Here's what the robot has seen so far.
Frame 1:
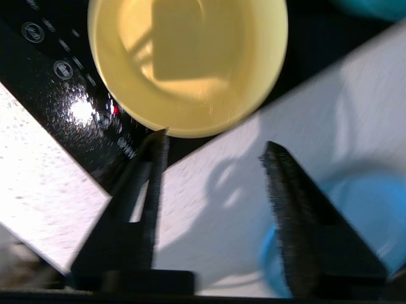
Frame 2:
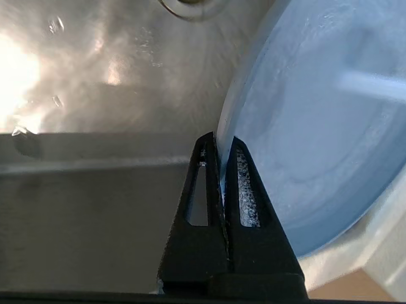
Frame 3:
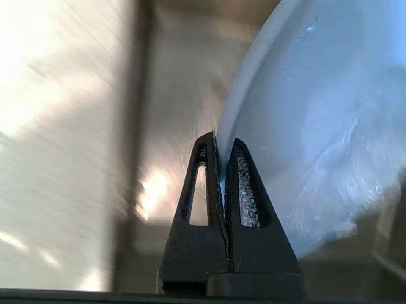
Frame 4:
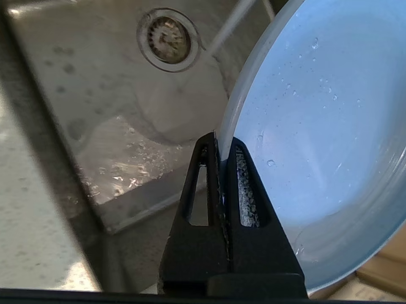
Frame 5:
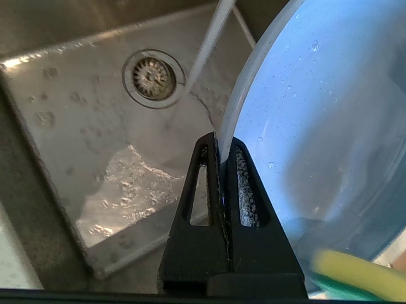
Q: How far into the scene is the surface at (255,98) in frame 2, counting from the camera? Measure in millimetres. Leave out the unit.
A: 141
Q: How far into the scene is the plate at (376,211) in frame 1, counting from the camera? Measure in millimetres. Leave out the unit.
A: 359
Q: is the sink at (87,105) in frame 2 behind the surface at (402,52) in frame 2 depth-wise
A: yes
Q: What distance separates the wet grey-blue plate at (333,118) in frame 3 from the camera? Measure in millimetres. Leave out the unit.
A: 177
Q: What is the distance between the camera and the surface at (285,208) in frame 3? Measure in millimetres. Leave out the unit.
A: 185
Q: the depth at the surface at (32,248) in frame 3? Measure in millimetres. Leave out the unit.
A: 216
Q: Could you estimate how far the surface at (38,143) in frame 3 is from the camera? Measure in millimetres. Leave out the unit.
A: 211
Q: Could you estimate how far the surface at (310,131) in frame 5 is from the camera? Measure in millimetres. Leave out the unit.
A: 174
